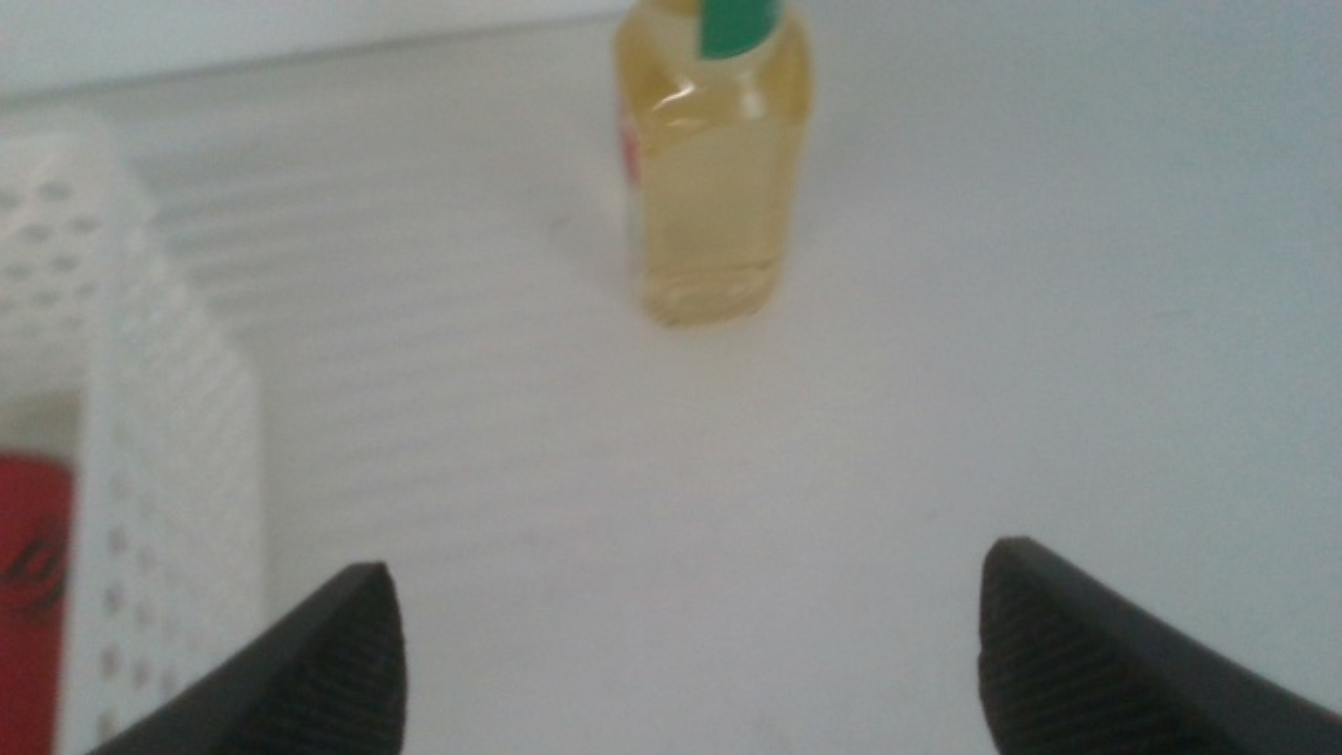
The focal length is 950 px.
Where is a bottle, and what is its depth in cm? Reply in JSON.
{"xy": [709, 53], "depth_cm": 27.3}
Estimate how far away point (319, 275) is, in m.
0.422
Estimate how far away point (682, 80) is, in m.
0.278
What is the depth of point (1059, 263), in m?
0.419
